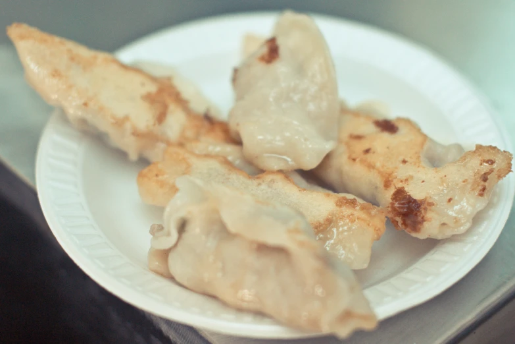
By my estimate, the plump dumpling at (317, 206) is 25 cm from the camera.
A grasp on the pleated dumpling wrapper at (255, 259) requires a jaw opening of about 4 cm.
The depth of the pleated dumpling wrapper at (255, 259) is 23 cm.
